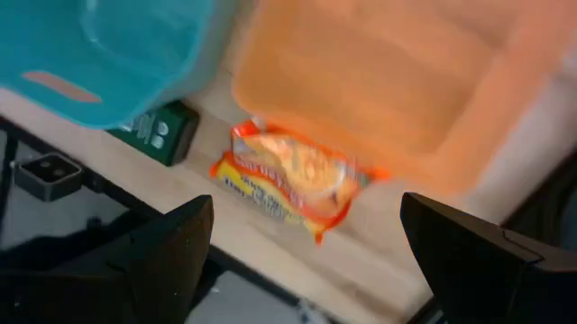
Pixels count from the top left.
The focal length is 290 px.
Question: Would you say the spot at pixel (x=497, y=205) sits under 37 cm away from the camera?
Answer: Yes

Question: Find the distance between the spot at pixel (x=404, y=293) and the camera.
Answer: 30.9 cm

Question: the depth at the spot at pixel (x=515, y=253)?
Answer: 6.2 cm

Question: Judging from the image, how far is the spot at pixel (x=508, y=202) from the spot at pixel (x=515, y=253)?
Answer: 24.5 cm

Question: which one is more distant the spot at pixel (x=188, y=165) or the spot at pixel (x=527, y=22)
Answer: The spot at pixel (x=188, y=165)

Question: How far does the camera sit from the spot at pixel (x=37, y=193)?
Answer: 31.0 cm

